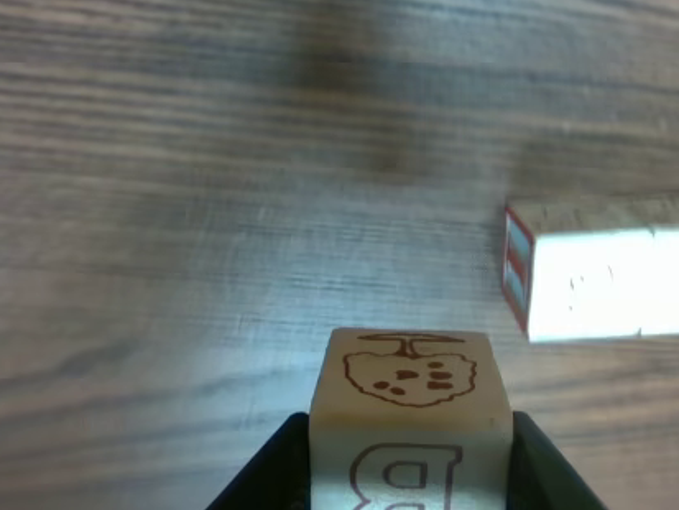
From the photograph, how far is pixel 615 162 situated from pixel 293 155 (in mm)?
93

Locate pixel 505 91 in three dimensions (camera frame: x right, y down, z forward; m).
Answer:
(0.045, -0.045, 0.141)

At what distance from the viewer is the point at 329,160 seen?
150 mm

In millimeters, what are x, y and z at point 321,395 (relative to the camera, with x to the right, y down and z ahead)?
(-3, 23, 89)

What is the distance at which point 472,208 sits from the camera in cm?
15.4

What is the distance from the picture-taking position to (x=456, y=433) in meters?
0.08

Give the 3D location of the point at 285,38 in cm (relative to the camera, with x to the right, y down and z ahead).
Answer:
(-1.3, -5.5, 13.8)

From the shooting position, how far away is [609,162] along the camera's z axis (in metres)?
0.15

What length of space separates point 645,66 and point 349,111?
0.08 metres

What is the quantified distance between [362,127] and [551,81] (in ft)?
0.17

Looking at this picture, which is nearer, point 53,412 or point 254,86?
point 254,86

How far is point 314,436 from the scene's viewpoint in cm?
8.2

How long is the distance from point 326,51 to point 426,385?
92mm

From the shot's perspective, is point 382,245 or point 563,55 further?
point 382,245

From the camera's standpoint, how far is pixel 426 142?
14.7cm

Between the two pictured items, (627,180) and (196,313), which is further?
(196,313)

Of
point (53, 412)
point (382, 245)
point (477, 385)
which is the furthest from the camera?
point (53, 412)

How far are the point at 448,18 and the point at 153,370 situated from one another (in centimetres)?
13.9

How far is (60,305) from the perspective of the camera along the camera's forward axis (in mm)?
171

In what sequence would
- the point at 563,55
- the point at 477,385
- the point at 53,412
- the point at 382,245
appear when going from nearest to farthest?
the point at 477,385
the point at 563,55
the point at 382,245
the point at 53,412

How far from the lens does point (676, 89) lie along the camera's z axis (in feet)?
0.45

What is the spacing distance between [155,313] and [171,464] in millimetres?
61

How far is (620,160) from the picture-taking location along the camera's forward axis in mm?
147
